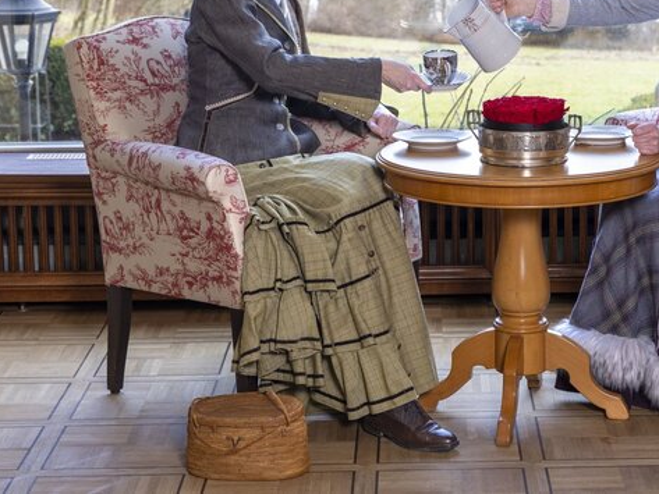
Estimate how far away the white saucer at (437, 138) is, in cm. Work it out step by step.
Opposite edges: (393, 137), (472, 137)
Real span ~ 17.7 cm
Span in the image = 472 - 393 = 79 px
Focal length ~ 1440 px
Distance = focal length * real span / span in the image = 1440 * 17.7 / 79 = 322.6 cm
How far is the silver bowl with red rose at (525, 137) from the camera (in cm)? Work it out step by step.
Opposite edges: (468, 116), (580, 120)
Real span ~ 23.3 cm
Span in the image = sqrt((580 - 468)**2 + (120 - 116)**2) = 112 px
Distance = focal length * real span / span in the image = 1440 * 23.3 / 112 = 299.6 cm
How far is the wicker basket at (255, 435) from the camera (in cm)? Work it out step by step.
Opposite edges: (186, 435), (308, 435)
Real span ~ 24.4 cm
Span in the image = 308 - 186 = 122 px
Distance = focal length * real span / span in the image = 1440 * 24.4 / 122 = 288.0 cm
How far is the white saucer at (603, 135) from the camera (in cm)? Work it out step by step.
Opposite edges: (577, 136), (631, 135)
Real span ~ 12.0 cm
Span in the image = sqrt((631 - 577)**2 + (136 - 135)**2) = 54 px
Distance = focal length * real span / span in the image = 1440 * 12.0 / 54 = 320.0 cm
